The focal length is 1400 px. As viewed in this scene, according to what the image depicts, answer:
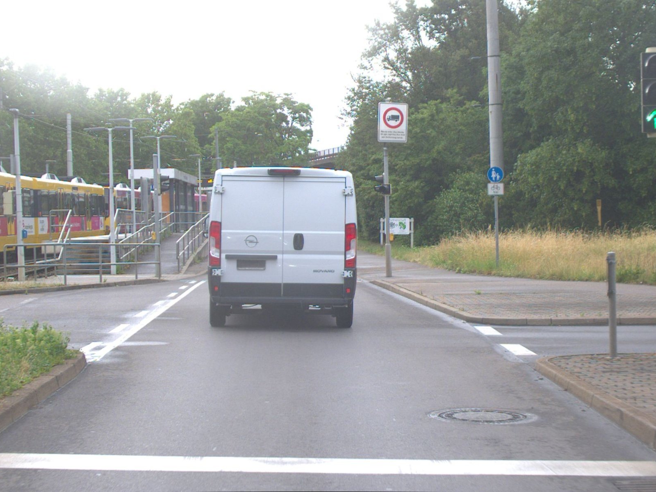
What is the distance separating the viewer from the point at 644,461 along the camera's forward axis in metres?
8.83

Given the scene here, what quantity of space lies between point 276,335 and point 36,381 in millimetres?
6245

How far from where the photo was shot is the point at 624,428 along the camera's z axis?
10160mm

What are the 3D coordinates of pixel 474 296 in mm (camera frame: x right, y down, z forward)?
(2548, 876, 24471)

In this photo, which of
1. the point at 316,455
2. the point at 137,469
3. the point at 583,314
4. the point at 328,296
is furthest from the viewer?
the point at 583,314

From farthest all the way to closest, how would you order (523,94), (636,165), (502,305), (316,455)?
(523,94), (636,165), (502,305), (316,455)

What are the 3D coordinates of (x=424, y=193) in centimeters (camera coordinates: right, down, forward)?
(393, -211, 5683)

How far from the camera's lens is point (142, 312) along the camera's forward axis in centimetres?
2072

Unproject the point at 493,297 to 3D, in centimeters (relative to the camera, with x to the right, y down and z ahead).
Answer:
(287, 88, 2447)

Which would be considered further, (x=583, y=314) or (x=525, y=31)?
(x=525, y=31)

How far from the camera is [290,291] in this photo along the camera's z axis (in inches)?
721

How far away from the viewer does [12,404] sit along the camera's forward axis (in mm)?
9943

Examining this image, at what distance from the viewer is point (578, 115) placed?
48.7m

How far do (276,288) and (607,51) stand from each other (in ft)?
104

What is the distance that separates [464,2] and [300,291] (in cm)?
4999

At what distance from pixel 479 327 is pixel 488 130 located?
129ft

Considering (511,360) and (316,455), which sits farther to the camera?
(511,360)

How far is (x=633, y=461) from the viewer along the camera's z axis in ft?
29.0

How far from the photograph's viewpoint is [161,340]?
16289 millimetres

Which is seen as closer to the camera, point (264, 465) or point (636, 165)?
point (264, 465)

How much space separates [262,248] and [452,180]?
40.7 metres

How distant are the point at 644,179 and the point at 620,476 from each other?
4200cm

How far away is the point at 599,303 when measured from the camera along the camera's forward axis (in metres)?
22.9
